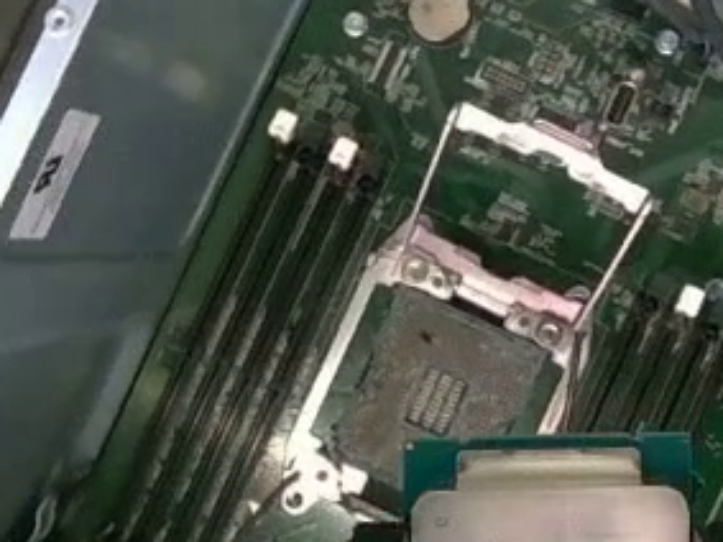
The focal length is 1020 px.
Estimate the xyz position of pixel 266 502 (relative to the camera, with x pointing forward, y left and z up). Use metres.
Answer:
(0.330, 0.028, -0.071)

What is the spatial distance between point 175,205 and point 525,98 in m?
0.112

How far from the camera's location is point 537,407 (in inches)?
12.52

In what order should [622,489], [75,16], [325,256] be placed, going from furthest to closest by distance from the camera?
[325,256] > [75,16] > [622,489]

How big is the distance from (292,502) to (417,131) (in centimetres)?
12.3

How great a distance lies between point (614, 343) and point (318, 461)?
0.100 meters

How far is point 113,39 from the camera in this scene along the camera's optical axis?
20.8cm

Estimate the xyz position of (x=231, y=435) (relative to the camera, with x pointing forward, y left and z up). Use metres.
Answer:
(0.333, 0.040, -0.051)

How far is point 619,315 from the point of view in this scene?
1.033 ft

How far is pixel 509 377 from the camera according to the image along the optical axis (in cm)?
31.7

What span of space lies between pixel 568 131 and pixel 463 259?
2.09 inches

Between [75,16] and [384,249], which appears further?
[384,249]

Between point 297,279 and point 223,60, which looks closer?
point 223,60

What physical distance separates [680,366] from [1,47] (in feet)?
0.704

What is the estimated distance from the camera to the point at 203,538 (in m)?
0.332

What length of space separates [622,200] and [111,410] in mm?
174

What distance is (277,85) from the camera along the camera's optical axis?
1.087 ft

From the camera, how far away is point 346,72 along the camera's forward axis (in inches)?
12.87

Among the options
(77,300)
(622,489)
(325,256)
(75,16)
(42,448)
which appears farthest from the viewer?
(325,256)

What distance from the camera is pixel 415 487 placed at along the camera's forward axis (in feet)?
0.528

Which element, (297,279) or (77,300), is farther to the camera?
(297,279)

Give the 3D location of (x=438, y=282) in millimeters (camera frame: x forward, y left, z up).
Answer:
(321, -25, -3)

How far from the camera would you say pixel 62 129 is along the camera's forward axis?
21.9 centimetres
